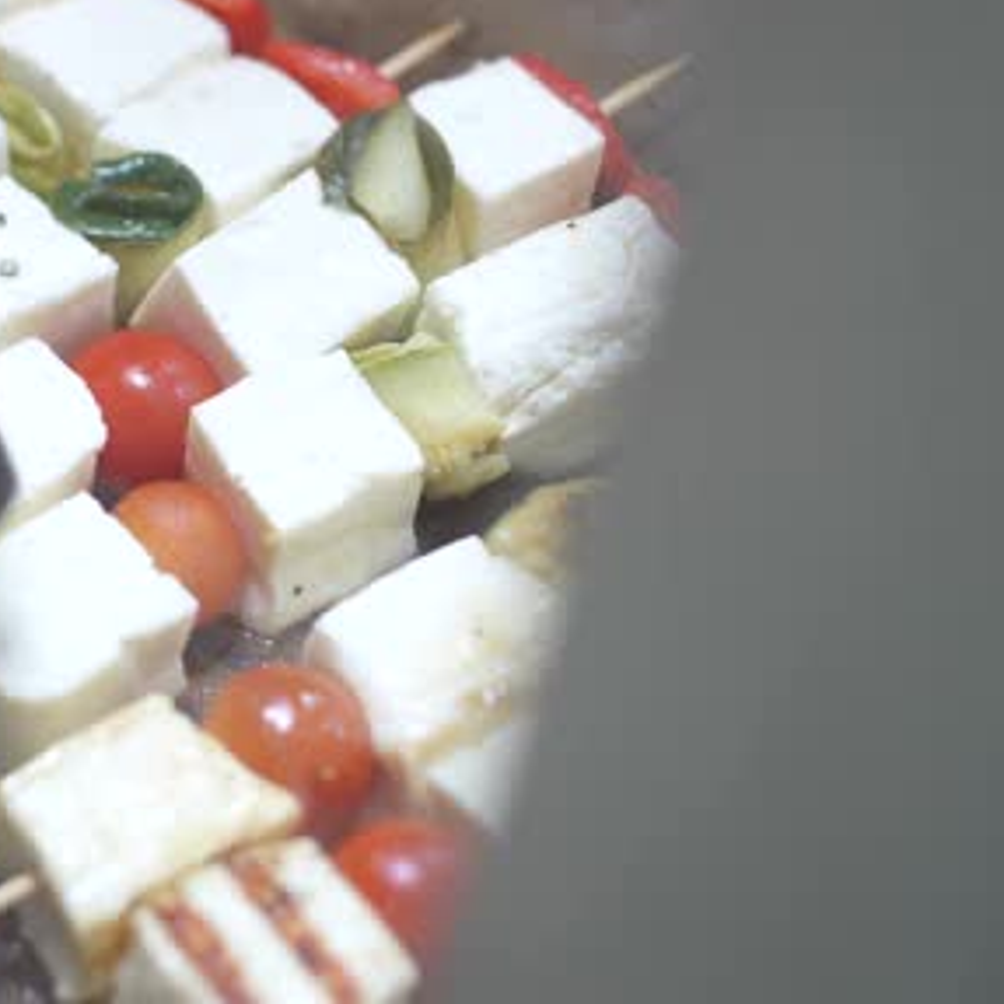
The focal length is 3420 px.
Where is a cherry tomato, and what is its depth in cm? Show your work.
Pixel: (299, 739)
Opposite edges: (236, 676), (365, 799)
Span in the image = √((365 - 236)² + (799 - 676)²) = 178 px
True span ≈ 2.7 cm
Depth = focal length · true span / span in the image = 3420 · 2.7 / 178 = 51.9 cm
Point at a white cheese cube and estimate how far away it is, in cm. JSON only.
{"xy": [43, 638], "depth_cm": 52.8}
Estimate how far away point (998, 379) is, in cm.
30.5
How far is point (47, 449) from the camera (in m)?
0.55
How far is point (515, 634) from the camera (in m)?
0.53
